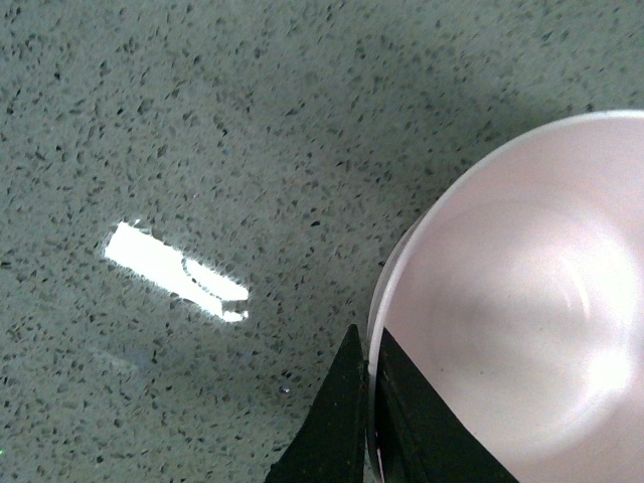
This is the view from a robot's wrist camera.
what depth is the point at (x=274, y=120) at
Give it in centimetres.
Approximately 12.7 centimetres.
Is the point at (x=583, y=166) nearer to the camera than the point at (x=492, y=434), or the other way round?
The point at (x=583, y=166).
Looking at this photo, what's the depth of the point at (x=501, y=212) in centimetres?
Approximately 12.9 centimetres.
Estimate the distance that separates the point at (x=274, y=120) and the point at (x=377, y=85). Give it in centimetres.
Approximately 3.5 centimetres.
